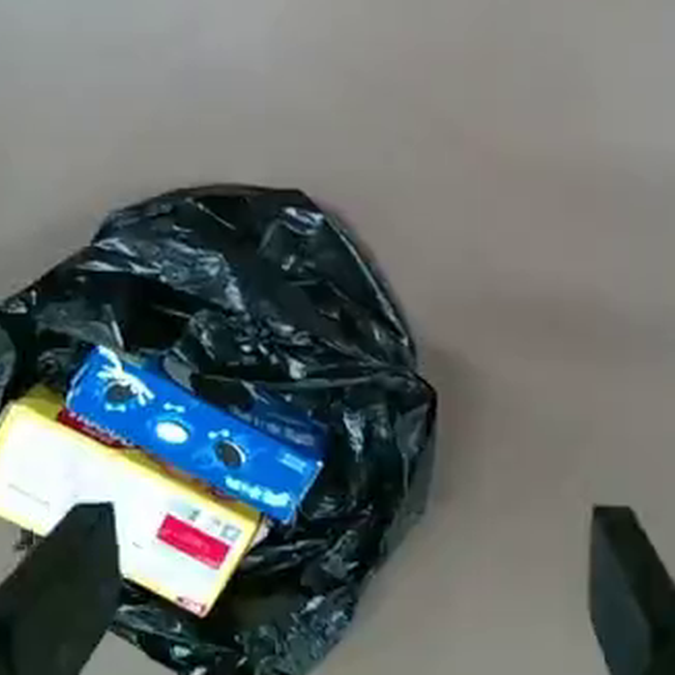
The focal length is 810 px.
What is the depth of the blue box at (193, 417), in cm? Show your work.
Actual span ≈ 17.6 cm
Edge pixels: (85, 363), (314, 479)
Apparent span = √((314 − 85)² + (479 − 363)²) = 257 px
Distance = focal length × actual span ÷ apparent span = 810 × 17.6 ÷ 257 = 55.5 cm
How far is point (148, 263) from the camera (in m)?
0.499
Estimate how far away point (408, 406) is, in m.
0.539
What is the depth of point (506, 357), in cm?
60.7
